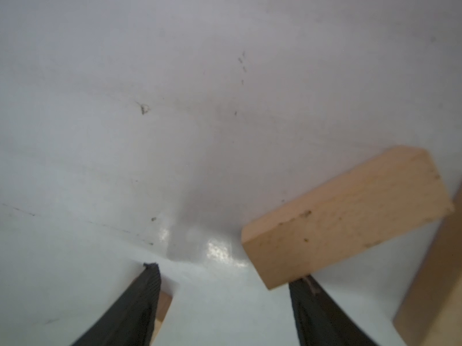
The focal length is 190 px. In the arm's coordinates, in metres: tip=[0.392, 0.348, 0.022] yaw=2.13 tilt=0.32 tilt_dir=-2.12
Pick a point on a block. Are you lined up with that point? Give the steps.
Block: at (389, 196)
Going straight down, the gripper lands at: (224, 263)
Offset right in the picture ≈ 0.064 m
Offset up in the picture ≈ 0.042 m
Picture right, in the arm's axes = (cos(yaw), sin(yaw)) = (cos(2.13), sin(2.13)) = (-0.531, 0.848)
Picture up, in the arm's axes = (-sin(yaw), cos(yaw)) = (-0.848, -0.531)
Move = offset right × picture right + offset up × picture up = 0.064 × (-0.531, 0.848) + 0.042 × (-0.848, -0.531) = (-0.070, 0.032) m
Target = tip + move = (0.392, 0.348) + (-0.070, 0.032) = (0.322, 0.380) m
Length of the move = √((-0.070)² + 0.032²) = 0.077 m
Lined up (within 0.02 m)? 0.077 ≥ 0.02, so no
